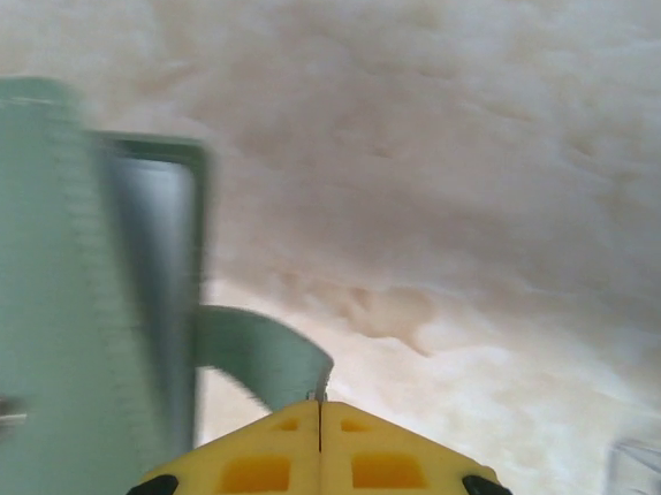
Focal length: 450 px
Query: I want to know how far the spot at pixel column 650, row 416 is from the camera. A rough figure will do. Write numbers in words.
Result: one hundred seventy-three millimetres
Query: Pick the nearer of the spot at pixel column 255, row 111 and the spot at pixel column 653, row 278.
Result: the spot at pixel column 653, row 278
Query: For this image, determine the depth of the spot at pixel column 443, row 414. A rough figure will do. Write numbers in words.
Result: one hundred ninety-three millimetres
